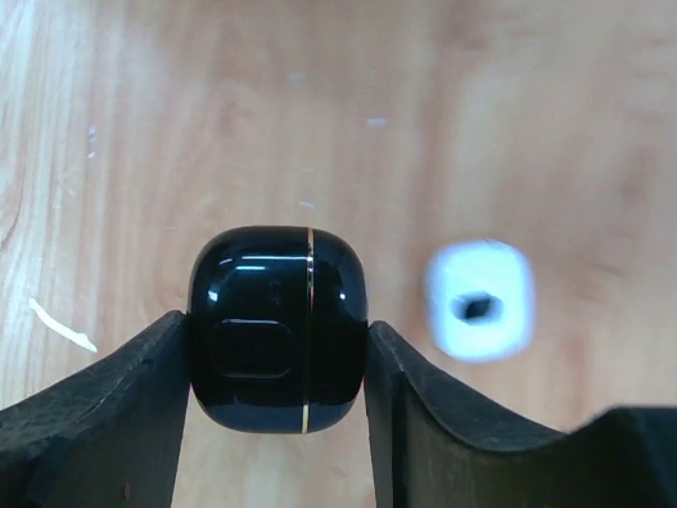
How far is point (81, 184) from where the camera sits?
219 millimetres

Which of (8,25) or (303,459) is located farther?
(303,459)

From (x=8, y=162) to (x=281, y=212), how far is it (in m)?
0.113

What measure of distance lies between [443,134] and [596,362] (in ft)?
0.487

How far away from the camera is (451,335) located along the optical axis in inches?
9.83

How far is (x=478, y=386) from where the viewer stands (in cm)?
28.3

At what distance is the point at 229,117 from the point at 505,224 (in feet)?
0.459

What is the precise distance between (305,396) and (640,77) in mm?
246

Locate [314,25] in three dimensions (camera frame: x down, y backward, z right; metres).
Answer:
(-0.097, -0.234, -0.011)

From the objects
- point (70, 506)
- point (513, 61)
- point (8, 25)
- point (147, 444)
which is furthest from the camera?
point (513, 61)

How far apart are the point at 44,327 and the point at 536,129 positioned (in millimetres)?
240

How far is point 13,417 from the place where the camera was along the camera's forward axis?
0.261ft

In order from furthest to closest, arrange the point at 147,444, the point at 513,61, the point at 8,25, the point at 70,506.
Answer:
the point at 513,61, the point at 8,25, the point at 147,444, the point at 70,506

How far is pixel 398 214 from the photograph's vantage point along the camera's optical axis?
10.13 inches

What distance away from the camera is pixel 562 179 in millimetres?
277

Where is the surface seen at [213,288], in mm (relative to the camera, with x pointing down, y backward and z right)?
(8, -123, -28)

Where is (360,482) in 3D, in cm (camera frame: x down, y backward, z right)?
(11.4, -27.4, 1.0)

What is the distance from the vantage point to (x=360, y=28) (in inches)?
9.43

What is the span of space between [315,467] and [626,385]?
175mm

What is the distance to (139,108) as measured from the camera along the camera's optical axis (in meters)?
0.220

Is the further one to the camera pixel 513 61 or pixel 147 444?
pixel 513 61

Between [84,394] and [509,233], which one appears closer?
[84,394]

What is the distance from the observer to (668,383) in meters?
0.315
